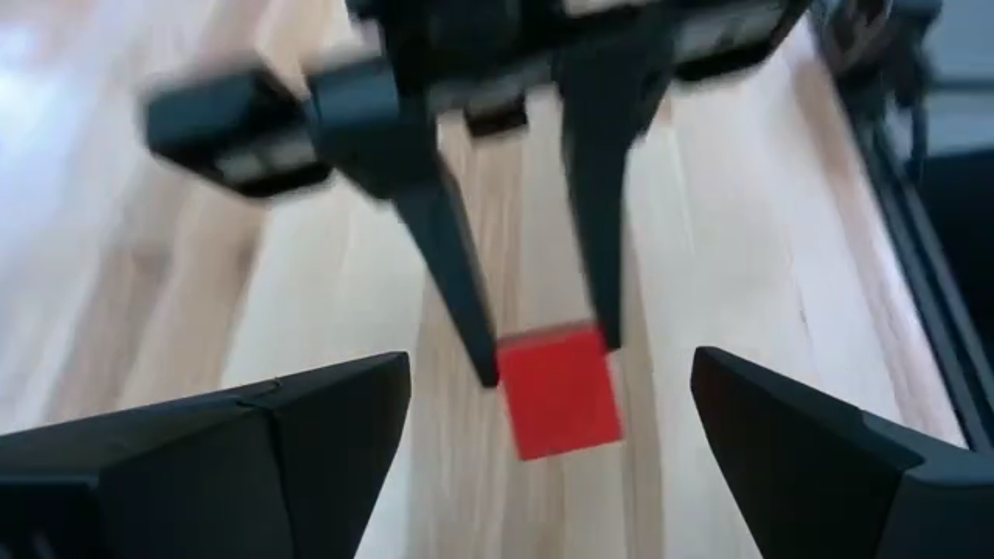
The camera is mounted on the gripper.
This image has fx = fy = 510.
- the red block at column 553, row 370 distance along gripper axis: 0.021 m
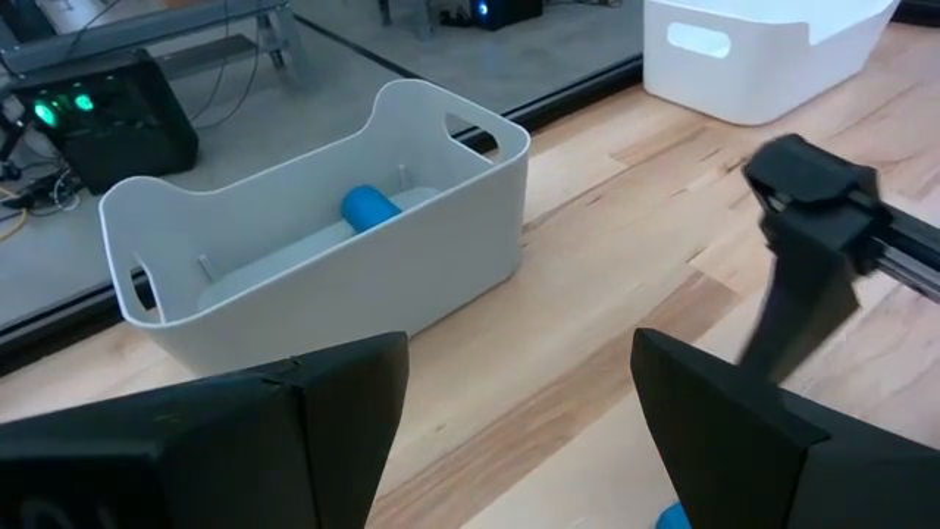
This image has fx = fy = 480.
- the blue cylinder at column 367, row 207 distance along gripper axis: 0.213 m
